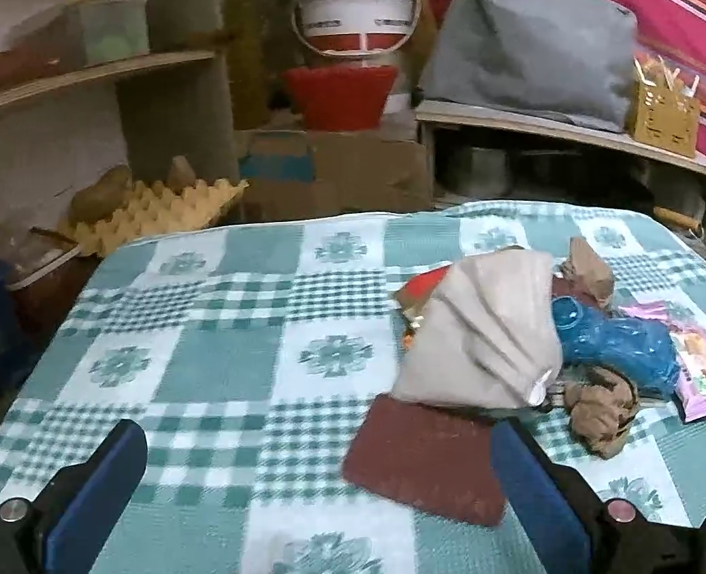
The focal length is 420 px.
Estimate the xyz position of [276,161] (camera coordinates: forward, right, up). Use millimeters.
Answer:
(765, -143, 239)

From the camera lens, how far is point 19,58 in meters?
0.329

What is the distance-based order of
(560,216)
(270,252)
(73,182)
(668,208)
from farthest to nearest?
(668,208) > (73,182) > (560,216) > (270,252)

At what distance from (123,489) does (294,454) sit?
14.0 cm

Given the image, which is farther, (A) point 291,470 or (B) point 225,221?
(B) point 225,221

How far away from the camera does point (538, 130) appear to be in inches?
27.76

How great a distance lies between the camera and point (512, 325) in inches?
8.14

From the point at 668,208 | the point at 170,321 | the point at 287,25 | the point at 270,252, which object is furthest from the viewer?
the point at 287,25

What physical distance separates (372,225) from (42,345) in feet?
1.318

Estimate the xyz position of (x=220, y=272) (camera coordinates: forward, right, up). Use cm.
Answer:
(37.9, -12.3, 1.5)

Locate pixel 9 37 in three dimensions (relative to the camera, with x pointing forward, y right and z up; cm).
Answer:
(40.1, -52.0, 40.5)

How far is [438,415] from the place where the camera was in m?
0.219

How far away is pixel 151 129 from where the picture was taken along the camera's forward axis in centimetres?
75.1

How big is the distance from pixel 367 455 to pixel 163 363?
0.165 metres

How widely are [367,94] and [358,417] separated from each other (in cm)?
68.1

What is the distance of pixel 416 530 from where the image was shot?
17.3 centimetres

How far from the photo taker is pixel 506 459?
97 mm

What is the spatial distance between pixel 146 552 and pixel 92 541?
125 mm

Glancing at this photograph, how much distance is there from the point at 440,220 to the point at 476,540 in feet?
1.077

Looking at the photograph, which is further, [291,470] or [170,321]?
[170,321]

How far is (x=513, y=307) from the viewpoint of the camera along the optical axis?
0.214m

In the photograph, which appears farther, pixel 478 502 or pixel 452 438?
pixel 452 438

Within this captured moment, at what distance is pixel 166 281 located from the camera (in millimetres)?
371
